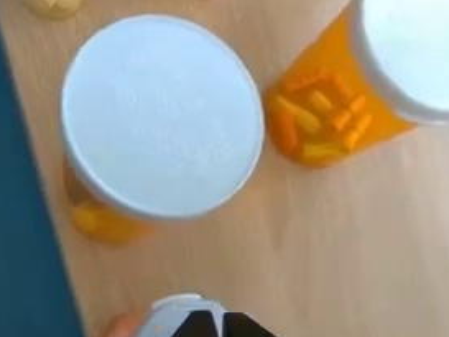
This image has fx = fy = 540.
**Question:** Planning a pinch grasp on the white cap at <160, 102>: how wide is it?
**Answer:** about 4.5 cm

